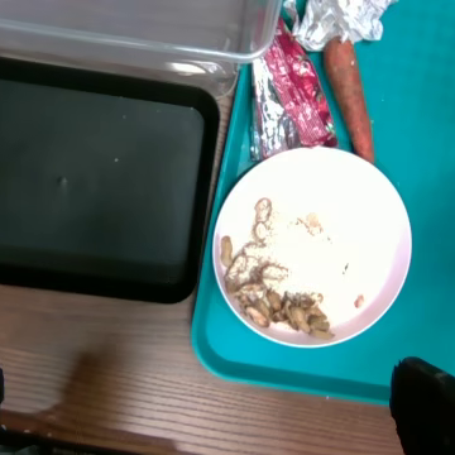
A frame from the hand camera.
(1) Sweeping sideways from the photo's centre, which direction gets you to the edge without ever passing the silvery wrapper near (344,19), left or right?
Solution: left
(2) If this image were displayed normally, would the silvery wrapper show up on the left or right half?
Solution: right
